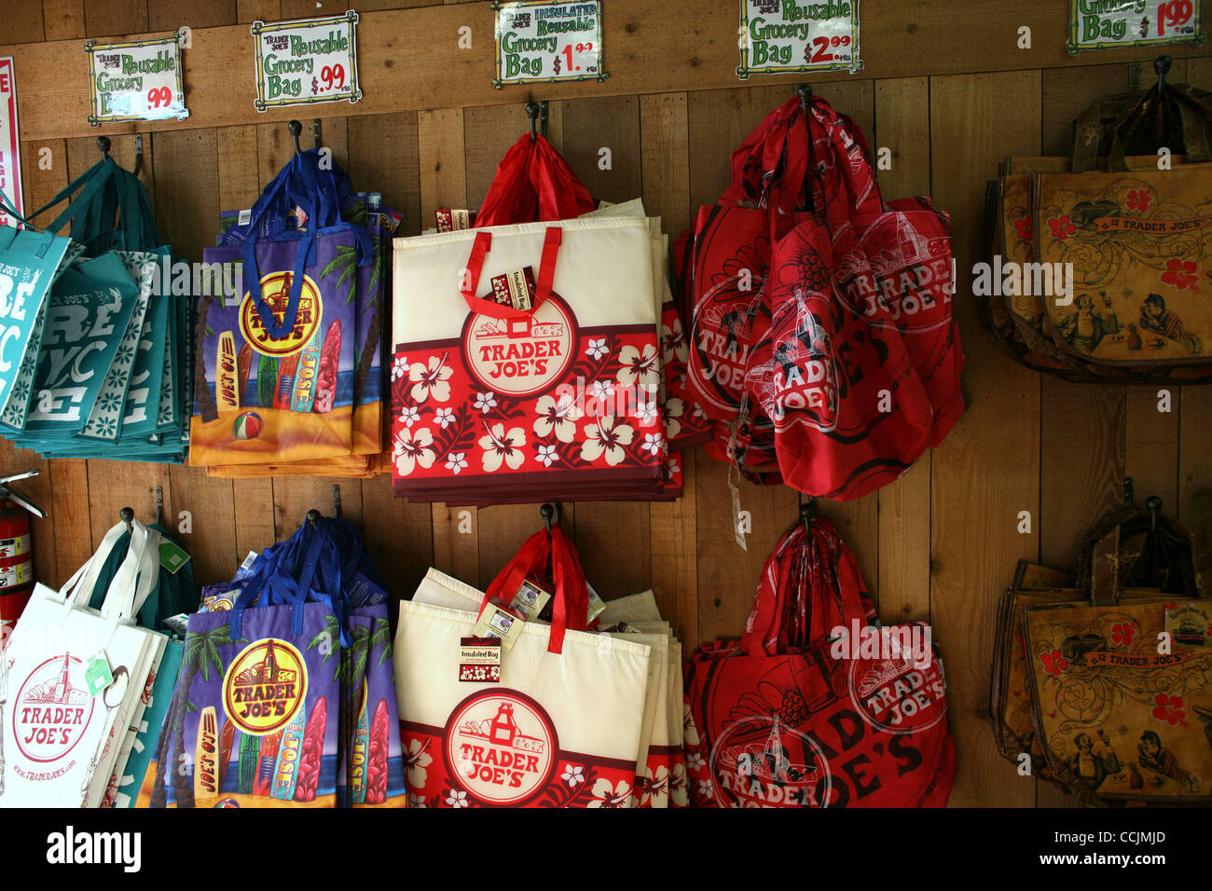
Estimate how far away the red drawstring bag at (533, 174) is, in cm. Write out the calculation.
Edge pixels: (479, 210), (594, 209)
True size ~ 22.3 cm
Size in the image = sqrt((594 - 479)**2 + (210 - 209)**2) = 115 px
Focal length ~ 790 px
Distance = focal length * true size / size in the image = 790 * 22.3 / 115 = 153.2 cm
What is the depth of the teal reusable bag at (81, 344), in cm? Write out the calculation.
Edge pixels: (103, 254), (67, 437)
True size ~ 37.1 cm
Size in the image = sqrt((103 - 67)**2 + (437 - 254)**2) = 187 px
Distance = focal length * true size / size in the image = 790 * 37.1 / 187 = 156.7 cm
